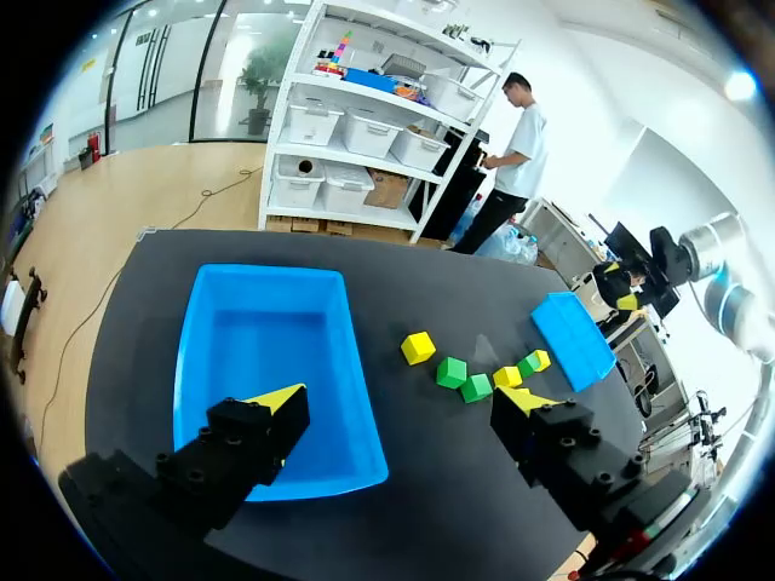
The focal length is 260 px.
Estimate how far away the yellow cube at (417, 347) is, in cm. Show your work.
Physical size: about 3.8 cm
Edge pixels: (411, 335), (424, 361)
Apparent size = sqrt((424 - 411)^2 + (361 - 335)^2) = 29 px
Distance from the camera = focal length * physical size / apparent size = 260 * 3.8 / 29 = 34.1 cm
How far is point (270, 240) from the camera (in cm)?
37.5
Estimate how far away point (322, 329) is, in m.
0.309
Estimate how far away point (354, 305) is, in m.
0.360
